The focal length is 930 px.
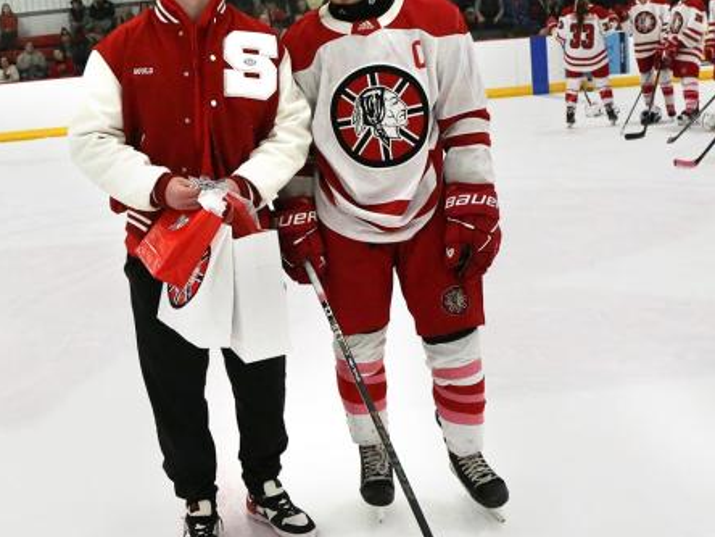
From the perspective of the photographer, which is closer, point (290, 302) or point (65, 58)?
point (290, 302)

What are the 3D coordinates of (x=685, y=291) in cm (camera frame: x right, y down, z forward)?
(116, 7, 351)

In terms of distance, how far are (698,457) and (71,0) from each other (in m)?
12.9

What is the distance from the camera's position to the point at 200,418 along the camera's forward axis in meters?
1.86

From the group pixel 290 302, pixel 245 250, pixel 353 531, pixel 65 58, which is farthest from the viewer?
pixel 65 58

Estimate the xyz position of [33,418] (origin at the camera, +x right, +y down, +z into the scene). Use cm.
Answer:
(-91, 42, 257)

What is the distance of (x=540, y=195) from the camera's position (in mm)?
5513

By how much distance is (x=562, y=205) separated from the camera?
17.0ft

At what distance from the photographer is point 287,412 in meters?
2.58

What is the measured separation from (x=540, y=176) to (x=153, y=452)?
434 centimetres

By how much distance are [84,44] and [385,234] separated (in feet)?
38.6

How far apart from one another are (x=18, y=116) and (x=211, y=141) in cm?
990

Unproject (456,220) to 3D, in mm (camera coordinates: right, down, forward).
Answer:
(189, -96, 1841)

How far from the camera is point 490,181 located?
1885mm

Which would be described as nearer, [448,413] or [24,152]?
[448,413]

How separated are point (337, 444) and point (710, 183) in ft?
13.1

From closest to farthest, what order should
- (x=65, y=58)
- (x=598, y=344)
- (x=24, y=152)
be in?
(x=598, y=344)
(x=24, y=152)
(x=65, y=58)

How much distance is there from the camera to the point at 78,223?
214 inches

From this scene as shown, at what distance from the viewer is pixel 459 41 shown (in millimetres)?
1855

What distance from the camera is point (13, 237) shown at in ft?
16.8

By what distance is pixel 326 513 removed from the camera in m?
2.04

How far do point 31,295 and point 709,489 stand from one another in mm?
2779
